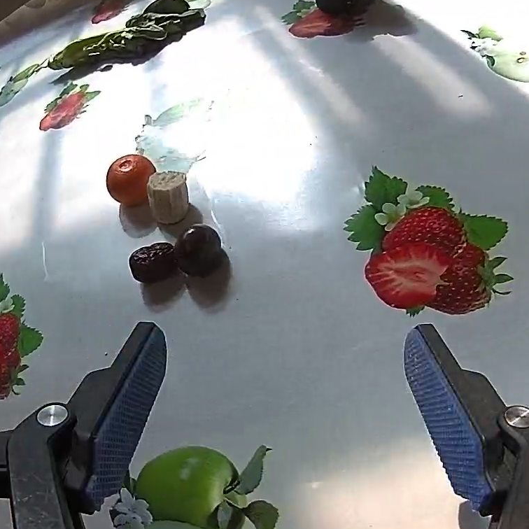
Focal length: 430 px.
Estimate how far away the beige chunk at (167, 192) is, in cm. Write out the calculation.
Real span: about 3.0 cm
Edge pixels: (165, 171), (171, 223)
Span in the image = sqrt((171 - 165)^2 + (223 - 171)^2) = 52 px
Distance from the camera = focal length * real span / span in the image = 430 * 3.0 / 52 = 24.8 cm
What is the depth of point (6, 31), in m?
0.582
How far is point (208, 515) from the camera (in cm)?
14.3
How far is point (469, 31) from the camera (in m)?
0.294
